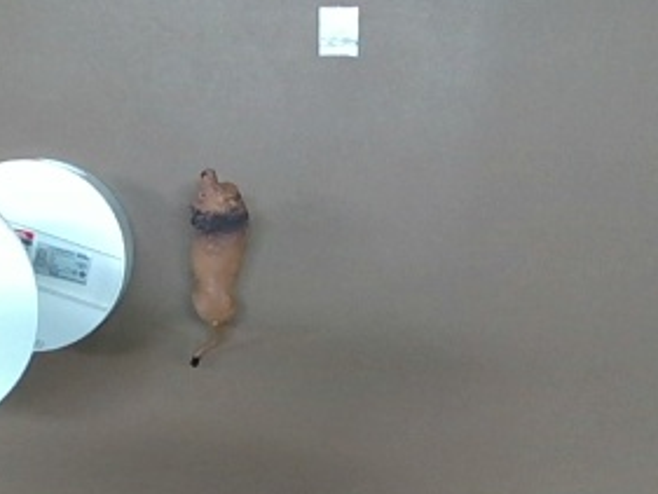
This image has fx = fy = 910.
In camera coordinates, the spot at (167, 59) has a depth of 56.4 centimeters.
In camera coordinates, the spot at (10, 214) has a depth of 53.9 centimeters.
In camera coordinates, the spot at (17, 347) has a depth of 37.5 centimeters.
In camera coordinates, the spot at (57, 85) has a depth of 56.0 centimeters.
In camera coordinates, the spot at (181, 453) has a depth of 59.3 centimeters.
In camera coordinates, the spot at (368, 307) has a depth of 59.2 centimeters.
